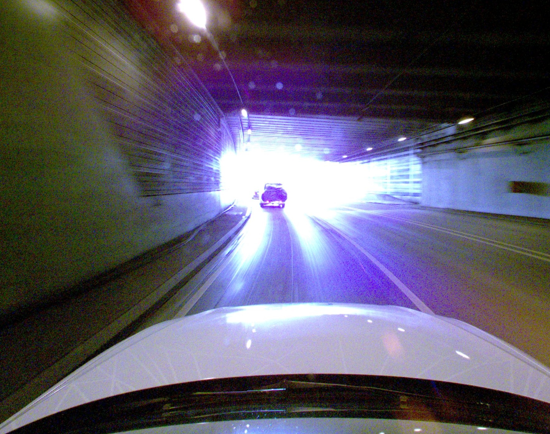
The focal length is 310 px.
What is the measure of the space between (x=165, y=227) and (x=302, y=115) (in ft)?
31.2

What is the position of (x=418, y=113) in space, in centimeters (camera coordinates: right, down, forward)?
(737, -519, 1484)

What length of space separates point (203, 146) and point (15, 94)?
8.39 metres

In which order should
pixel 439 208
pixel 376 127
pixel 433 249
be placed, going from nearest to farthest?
pixel 433 249, pixel 439 208, pixel 376 127

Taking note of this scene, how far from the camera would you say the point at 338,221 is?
42.6 feet

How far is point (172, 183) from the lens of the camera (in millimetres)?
8639

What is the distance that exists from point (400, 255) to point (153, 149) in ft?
19.6

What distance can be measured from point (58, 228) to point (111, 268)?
1243mm

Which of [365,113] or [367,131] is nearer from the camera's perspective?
[365,113]

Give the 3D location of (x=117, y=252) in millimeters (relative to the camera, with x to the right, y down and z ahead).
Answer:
(-2814, 595, 6044)

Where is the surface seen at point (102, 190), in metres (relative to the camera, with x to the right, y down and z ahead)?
(-2.84, -0.47, 5.46)

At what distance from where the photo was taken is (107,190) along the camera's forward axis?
5.61 meters

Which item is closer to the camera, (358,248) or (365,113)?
(358,248)

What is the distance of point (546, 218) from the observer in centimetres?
1108

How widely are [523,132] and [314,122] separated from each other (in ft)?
33.5

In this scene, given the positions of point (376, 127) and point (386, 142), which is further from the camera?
point (386, 142)

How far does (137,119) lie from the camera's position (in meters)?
6.52

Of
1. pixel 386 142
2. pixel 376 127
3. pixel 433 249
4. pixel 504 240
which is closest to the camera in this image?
pixel 433 249

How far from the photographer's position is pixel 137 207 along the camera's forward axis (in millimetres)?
6702

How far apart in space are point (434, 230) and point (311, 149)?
23064mm

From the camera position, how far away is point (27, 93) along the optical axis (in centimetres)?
388

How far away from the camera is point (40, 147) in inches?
162

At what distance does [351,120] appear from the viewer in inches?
673
